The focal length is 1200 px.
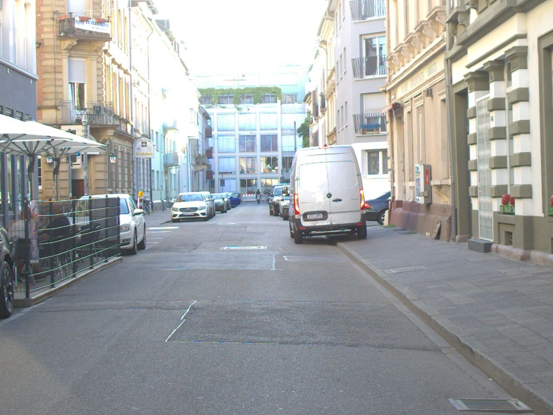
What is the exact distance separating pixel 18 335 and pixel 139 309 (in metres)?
2.56

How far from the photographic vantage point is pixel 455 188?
1127 inches

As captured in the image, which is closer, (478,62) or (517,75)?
(517,75)

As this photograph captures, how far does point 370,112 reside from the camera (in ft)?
183

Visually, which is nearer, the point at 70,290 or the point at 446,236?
the point at 70,290

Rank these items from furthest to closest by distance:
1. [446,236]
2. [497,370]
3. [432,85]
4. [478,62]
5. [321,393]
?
[432,85] > [446,236] > [478,62] > [497,370] > [321,393]

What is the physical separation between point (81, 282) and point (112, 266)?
389cm

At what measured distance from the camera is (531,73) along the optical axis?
19.7m

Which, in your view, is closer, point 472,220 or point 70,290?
point 70,290

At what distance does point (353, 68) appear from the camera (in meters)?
64.6

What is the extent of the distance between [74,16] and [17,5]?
63.1 ft

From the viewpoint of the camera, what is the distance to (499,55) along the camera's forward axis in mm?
22282

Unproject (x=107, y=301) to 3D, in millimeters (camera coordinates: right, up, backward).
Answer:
(-2437, -1352, -17262)

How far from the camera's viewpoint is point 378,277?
22170mm

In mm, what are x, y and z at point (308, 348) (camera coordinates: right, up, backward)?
(328, -1410, -12073)

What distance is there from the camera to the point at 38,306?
15948 mm

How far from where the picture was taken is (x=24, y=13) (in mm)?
36288

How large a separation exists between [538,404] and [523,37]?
1233cm

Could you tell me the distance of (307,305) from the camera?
16.7 meters

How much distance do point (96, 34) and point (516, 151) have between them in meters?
35.2

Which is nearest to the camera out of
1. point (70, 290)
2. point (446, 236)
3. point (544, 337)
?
point (544, 337)

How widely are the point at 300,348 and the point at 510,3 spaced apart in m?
11.1

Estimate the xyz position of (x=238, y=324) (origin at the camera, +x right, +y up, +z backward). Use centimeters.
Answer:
(-45, -135, -1389)
